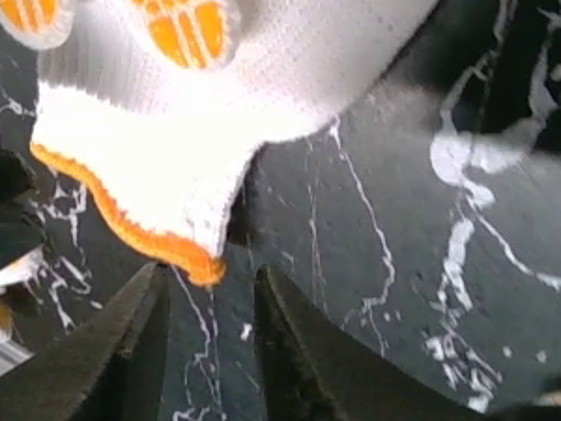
<question>Check whether the distance from the camera to the surface at 543,221 is below 10 centimetres.
A) No
B) Yes</question>
<answer>A) No</answer>
<question>Need the farther of the surface at 30,135 and the surface at 171,418 from the camera.
A) the surface at 171,418
B) the surface at 30,135</question>
<answer>A) the surface at 171,418</answer>
<question>What's the length of the vector from the surface at 38,266 to the surface at 330,8?
A) 6.8 centimetres
B) 11.5 centimetres
C) 19.6 centimetres</question>
<answer>C) 19.6 centimetres</answer>
<question>Is the surface at 545,317 more than 10 centimetres from where the picture was taken?
A) No
B) Yes</question>
<answer>B) Yes</answer>
